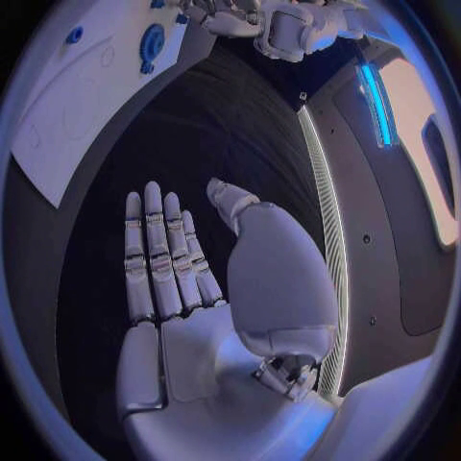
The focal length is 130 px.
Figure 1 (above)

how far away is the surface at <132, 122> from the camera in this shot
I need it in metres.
0.207
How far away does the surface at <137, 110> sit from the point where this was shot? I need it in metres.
0.199
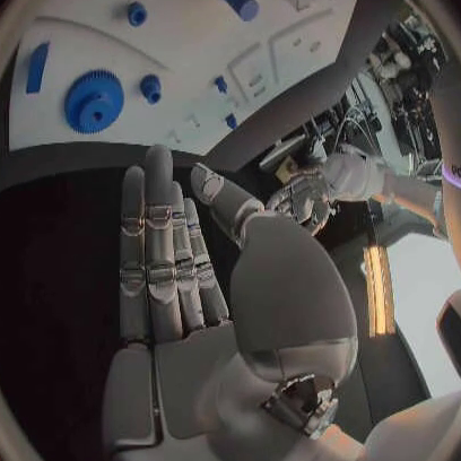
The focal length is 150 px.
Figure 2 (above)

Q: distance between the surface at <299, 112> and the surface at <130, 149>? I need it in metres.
0.514
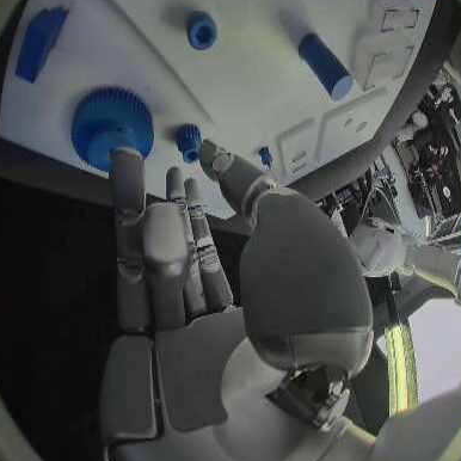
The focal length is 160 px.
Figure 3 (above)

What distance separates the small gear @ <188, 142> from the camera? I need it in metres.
0.117
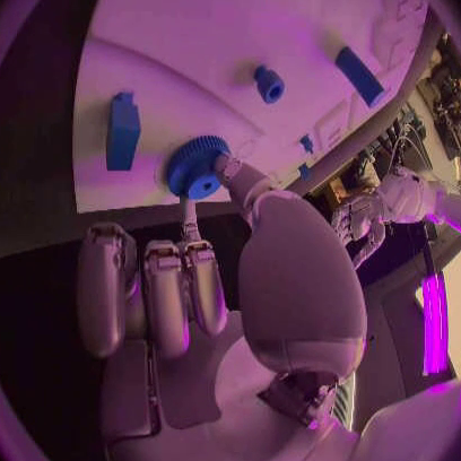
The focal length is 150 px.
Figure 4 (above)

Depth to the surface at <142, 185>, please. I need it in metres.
0.114
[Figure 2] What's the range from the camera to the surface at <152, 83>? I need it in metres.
0.121
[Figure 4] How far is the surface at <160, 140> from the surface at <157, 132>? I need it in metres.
0.006
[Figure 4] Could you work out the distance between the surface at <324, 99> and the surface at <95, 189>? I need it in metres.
0.222
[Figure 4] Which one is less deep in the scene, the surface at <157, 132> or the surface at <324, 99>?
surface at <157, 132>
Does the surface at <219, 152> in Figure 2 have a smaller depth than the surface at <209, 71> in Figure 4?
No.
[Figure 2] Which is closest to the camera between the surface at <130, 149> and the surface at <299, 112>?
surface at <130, 149>
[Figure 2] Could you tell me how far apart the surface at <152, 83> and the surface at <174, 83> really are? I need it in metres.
0.038
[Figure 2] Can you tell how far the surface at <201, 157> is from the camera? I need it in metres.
0.398
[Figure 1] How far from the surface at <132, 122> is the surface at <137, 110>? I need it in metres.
0.025
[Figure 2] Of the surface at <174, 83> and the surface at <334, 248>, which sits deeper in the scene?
surface at <334, 248>
